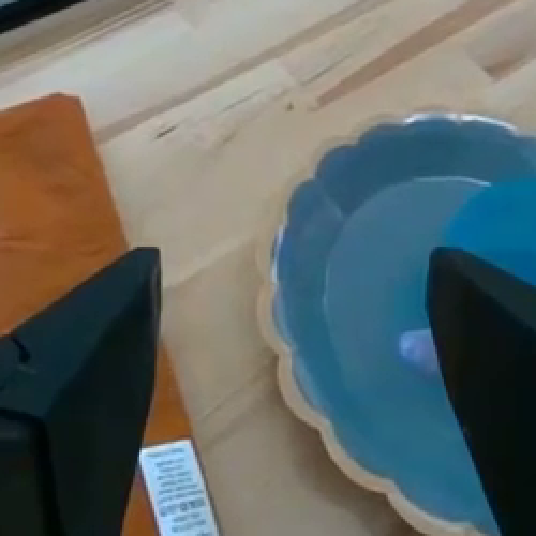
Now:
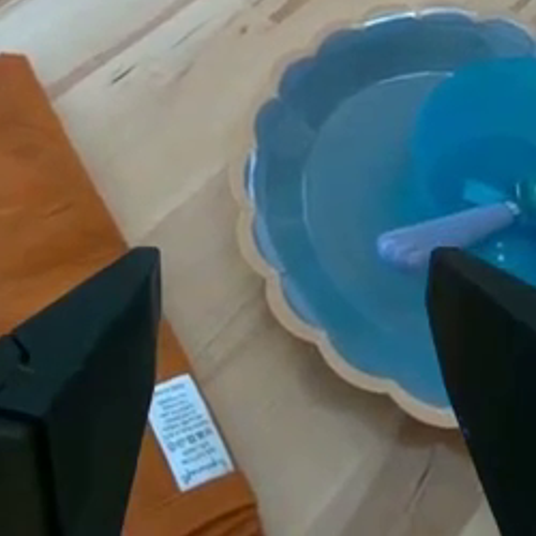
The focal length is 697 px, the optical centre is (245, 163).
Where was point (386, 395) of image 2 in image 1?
[383, 496]
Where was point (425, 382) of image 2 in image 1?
[422, 489]
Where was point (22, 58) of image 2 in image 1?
[76, 100]
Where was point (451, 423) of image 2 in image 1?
[444, 535]
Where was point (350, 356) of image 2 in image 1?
[352, 450]
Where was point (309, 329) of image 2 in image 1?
[315, 415]
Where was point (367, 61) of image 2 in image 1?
[406, 157]
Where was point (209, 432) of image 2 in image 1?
[201, 502]
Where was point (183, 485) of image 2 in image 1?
out of view
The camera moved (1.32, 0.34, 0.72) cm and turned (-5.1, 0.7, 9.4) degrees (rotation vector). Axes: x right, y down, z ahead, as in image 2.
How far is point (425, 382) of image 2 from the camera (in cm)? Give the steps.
Match in image 1: (422, 489)
Lens distortion: small
With the camera's turn undone = (422, 489) rotated by (5.1, -0.7, -9.4) degrees = (451, 385)
Shift in x = 451 - 425 = 26 px
Pixels from centre = 451 - 245 = 206 px
Depth = (focal length × move right - pixels from centre × move ahead) / shift = (697 × 1.32 - 206 × 0.72) / 26 = (920.04 - 148.32) / 26 = 771.72 / 26 = 29.7 cm
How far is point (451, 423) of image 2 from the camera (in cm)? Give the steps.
Match in image 1: (444, 535)
Lens distortion: small
With the camera's turn undone = (444, 535) rotated by (5.1, -0.7, -9.4) degrees = (478, 423)
Shift in x = 478 - 451 = 27 px
Pixels from centre = 478 - 245 = 233 px
Depth = (focal length × move right - pixels from centre × move ahead) / shift = (697 × 1.32 - 233 × 0.72) / 27 = (920.04 - 167.76) / 27 = 752.28 / 27 = 27.9 cm
